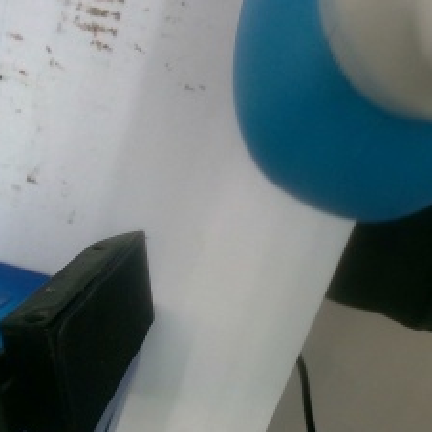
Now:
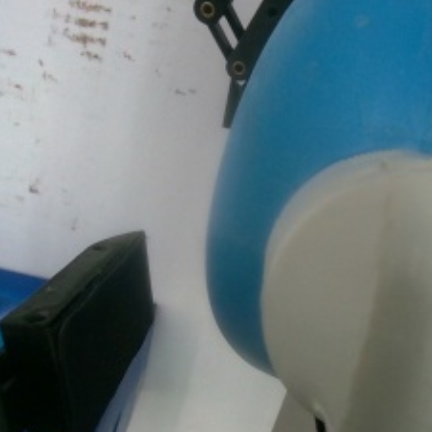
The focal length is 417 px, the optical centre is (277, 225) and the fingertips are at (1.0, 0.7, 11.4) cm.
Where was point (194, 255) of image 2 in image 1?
[189, 254]
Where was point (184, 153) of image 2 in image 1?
[189, 150]
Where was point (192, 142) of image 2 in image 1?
[198, 139]
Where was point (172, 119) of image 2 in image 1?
[180, 114]
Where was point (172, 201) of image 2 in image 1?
[173, 199]
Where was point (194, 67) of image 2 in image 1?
[204, 64]
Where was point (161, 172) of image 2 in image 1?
[164, 169]
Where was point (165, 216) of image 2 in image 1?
[164, 214]
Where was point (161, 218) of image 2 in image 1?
[160, 216]
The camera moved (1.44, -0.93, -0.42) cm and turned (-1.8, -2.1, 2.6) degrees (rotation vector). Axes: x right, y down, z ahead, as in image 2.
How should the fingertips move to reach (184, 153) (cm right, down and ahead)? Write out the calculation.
Same point in image 1: (189, 150)
Lens distortion: small
Without the rotation = (189, 150) rotated by (1.8, 2.1, -2.6) degrees = (201, 141)
Disparity in x = 201 - 184 = 17 px
Pixels from centre = 201 - 277 = -76 px
Depth = (focal length * move right - pixels from centre * move ahead) / disparity = (417 * 1.44 - (-76) * (-0.42)) / 17 = (600.48 - 31.92) / 17 = 568.56 / 17 = 33.4 cm
Right of the camera = (x - centre x) * depth / focal length = (184 - 277) * 33.4 / 417 = -7.4 cm
Down from the camera = (y - centre y) * depth / focal length = (153 - 225) * 33.4 / 417 = -5.8 cm
Offset = (right, down, depth) - fingertips = (-7.4, -5.8, 33.4) - (1.0, 0.7, 11.4) = (-8.4, -6.5, 22.0) cm
Would the fingertips close on that exact spot? no
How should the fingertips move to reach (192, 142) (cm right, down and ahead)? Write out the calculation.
Same point in image 1: (198, 139)
Lens distortion: small
Without the rotation = (198, 139) rotated by (1.8, 2.1, -2.6) degrees = (209, 129)
Disparity in x = 209 - 192 = 17 px
Pixels from centre = 209 - 277 = -68 px
Depth = (focal length * move right - pixels from centre * move ahead) / disparity = (417 * 1.44 - (-68) * (-0.42)) / 17 = (600.48 - 28.56) / 17 = 571.92 / 17 = 33.6 cm
Right of the camera = (x - centre x) * depth / focal length = (192 - 277) * 33.6 / 417 = -6.8 cm
Down from the camera = (y - centre y) * depth / focal length = (142 - 225) * 33.6 / 417 = -6.7 cm
Offset = (right, down, depth) - fingertips = (-6.8, -6.7, 33.6) - (1.0, 0.7, 11.4) = (-7.8, -7.4, 22.2) cm
Would the fingertips close on that exact spot? no
